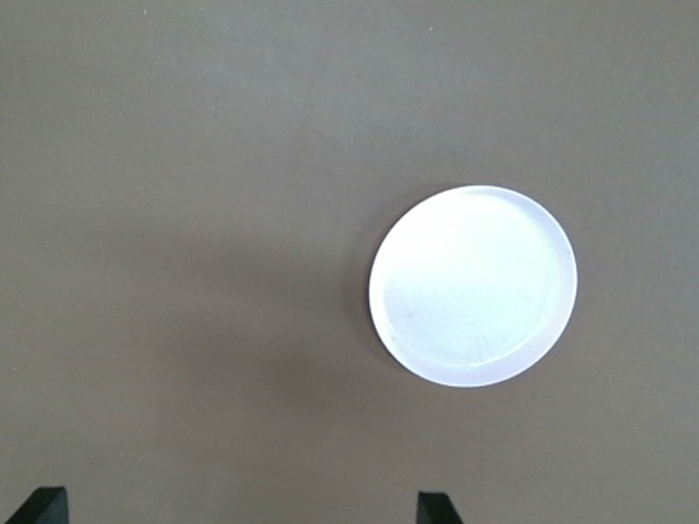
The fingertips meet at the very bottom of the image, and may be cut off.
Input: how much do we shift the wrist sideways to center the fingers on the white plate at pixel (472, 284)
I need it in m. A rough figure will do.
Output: 0.18 m to the right, approximately.
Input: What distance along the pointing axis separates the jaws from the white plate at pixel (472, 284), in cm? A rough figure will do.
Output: About 38 cm along the axis.
